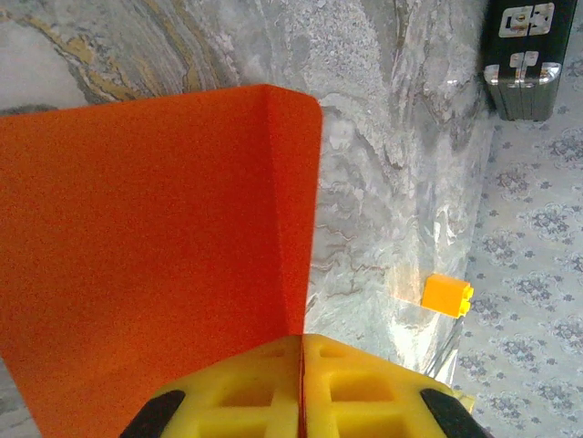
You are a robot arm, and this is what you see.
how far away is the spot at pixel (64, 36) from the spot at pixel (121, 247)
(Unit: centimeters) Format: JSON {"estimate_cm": 5.1}
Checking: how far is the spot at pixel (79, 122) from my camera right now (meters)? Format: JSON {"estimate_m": 0.082}
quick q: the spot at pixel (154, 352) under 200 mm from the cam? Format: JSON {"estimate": true}
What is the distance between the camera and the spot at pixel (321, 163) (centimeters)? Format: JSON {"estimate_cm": 17.1}
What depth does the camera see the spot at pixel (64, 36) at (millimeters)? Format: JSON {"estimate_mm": 78}
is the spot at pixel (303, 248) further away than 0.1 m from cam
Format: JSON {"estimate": true}
